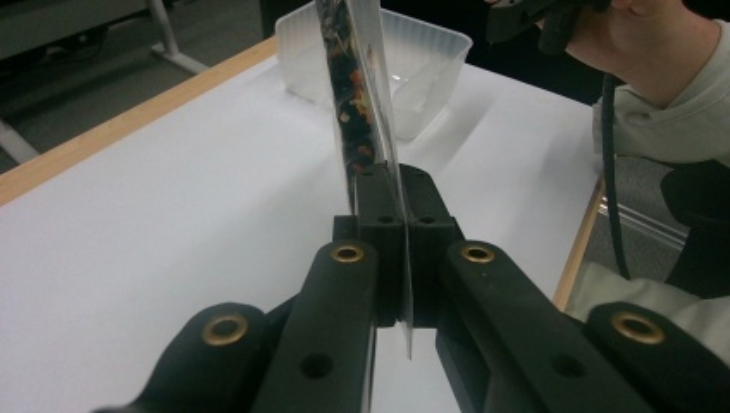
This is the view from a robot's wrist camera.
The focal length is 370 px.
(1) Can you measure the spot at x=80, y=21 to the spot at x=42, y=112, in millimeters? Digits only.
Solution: 394
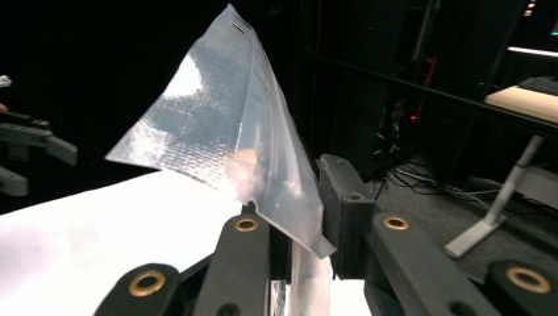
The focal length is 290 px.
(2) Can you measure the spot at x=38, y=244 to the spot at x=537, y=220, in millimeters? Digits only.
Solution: 2106
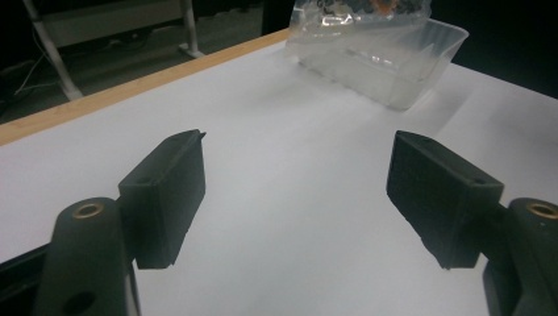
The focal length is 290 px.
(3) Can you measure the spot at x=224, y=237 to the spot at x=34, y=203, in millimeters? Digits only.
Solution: 185
